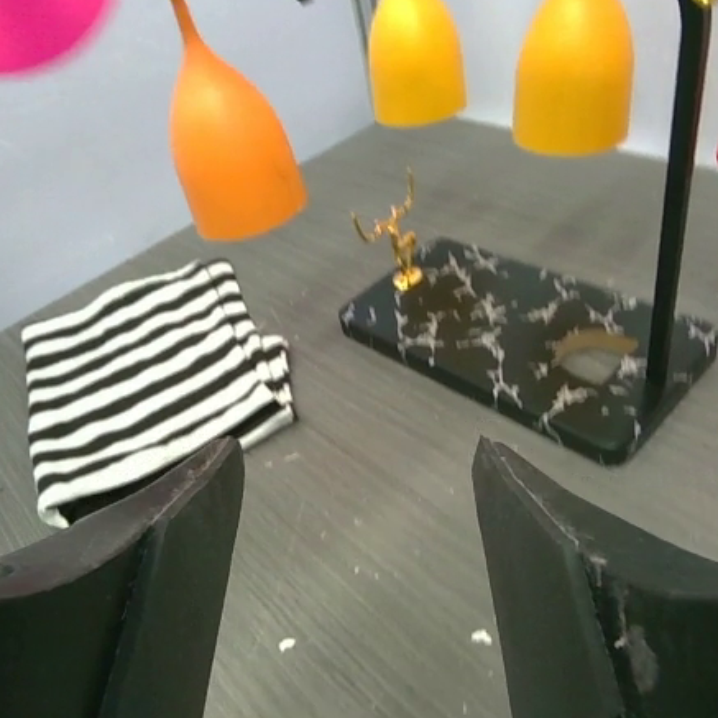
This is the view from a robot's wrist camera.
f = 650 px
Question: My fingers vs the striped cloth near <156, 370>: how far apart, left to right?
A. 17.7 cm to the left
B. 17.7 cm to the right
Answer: A.

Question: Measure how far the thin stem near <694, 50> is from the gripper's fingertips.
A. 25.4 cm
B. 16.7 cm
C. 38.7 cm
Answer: A.

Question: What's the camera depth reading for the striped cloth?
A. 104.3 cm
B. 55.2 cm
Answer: B.

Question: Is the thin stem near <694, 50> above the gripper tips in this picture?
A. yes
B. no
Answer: A.

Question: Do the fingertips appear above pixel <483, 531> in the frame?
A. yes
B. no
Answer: A.

